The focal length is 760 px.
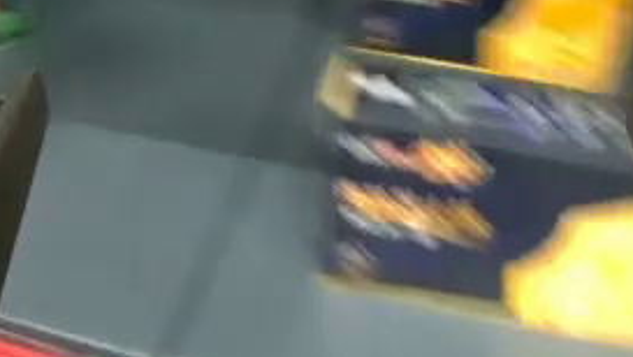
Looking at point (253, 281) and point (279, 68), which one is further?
point (279, 68)

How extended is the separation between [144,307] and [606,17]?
0.330 metres

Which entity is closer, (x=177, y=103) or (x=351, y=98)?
(x=351, y=98)

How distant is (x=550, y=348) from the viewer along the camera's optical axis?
0.348 metres

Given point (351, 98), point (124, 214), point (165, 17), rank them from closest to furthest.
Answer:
point (351, 98)
point (124, 214)
point (165, 17)

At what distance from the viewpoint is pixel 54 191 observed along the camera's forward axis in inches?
15.59

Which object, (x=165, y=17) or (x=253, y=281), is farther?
(x=165, y=17)

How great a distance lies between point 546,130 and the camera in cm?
31.3

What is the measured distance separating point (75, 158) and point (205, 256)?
10.0cm

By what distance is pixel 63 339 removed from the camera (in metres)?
0.338

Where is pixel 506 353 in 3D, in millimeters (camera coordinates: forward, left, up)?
(345, -83, -76)

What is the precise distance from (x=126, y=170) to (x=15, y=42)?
143mm

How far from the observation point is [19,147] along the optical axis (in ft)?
0.357

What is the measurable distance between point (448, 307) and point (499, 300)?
0.023 m

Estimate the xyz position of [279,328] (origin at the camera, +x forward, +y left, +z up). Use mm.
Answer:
(347, 17, -66)

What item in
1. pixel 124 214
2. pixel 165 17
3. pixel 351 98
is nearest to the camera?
pixel 351 98

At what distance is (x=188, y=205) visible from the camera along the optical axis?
15.47 inches

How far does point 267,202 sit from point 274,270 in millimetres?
43

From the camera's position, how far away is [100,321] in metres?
0.344

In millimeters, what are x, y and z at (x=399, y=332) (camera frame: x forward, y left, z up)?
(350, -37, -68)

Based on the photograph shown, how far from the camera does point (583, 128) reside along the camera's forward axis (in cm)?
31.2

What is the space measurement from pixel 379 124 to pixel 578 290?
12.1cm

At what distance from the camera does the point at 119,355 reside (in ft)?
1.096
